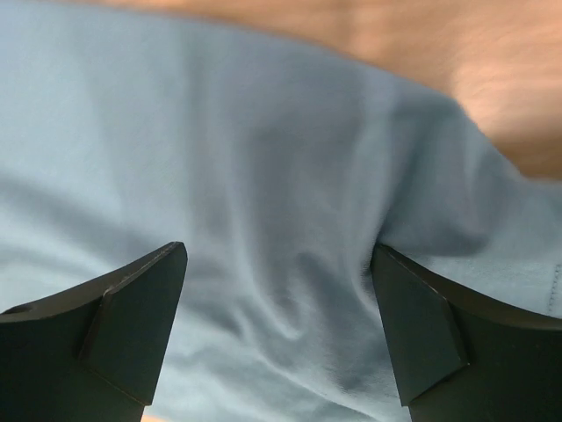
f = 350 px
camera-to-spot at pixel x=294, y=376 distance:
0.181 m
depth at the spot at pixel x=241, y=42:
0.129 m
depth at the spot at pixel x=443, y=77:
0.118 m
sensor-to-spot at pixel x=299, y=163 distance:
0.140 m
